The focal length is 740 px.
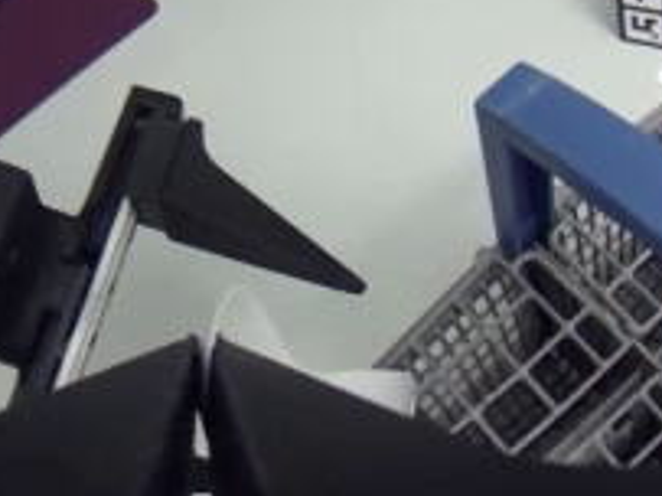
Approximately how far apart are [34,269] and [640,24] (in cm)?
33.8

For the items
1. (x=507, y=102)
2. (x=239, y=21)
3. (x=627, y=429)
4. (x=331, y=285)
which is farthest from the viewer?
(x=239, y=21)

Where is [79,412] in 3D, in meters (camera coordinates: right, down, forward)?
(-0.023, 0.016, 0.065)

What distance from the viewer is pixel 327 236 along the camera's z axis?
0.414 metres

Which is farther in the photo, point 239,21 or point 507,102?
point 239,21

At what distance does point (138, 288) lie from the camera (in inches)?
17.48

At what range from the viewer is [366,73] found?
1.503 feet

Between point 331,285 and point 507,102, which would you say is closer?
point 507,102

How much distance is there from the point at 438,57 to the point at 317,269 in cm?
23.8

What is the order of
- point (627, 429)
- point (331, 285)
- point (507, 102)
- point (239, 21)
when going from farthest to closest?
1. point (239, 21)
2. point (331, 285)
3. point (627, 429)
4. point (507, 102)

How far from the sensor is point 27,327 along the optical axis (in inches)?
8.46

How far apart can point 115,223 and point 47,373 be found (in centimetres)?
5.8

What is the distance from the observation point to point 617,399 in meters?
0.211

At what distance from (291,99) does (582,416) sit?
1.025 feet

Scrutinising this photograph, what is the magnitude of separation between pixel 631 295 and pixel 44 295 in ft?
0.601

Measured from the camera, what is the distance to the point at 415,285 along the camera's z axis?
1.252 feet

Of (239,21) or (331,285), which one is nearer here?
(331,285)

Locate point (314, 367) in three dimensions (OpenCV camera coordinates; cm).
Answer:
(-0.7, 6.1, 38.0)

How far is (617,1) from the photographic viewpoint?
0.373 m

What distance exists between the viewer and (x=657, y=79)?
38.0 centimetres

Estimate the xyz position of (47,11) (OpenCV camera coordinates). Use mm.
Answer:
(-262, -219, 630)

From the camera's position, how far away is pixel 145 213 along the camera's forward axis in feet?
0.839

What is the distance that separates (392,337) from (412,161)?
0.104 m
